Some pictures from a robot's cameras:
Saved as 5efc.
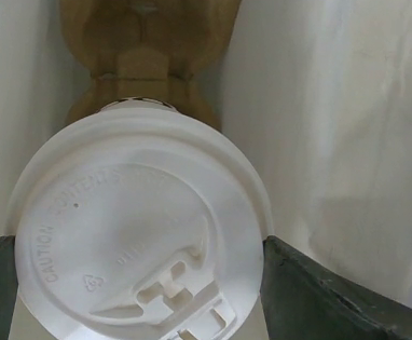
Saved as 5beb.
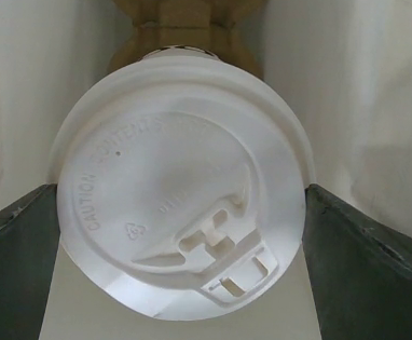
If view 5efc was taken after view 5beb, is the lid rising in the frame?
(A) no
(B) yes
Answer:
(A)
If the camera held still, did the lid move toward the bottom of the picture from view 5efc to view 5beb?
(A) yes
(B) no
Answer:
(B)
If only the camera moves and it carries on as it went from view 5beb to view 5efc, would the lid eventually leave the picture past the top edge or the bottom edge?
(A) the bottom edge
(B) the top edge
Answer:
(A)
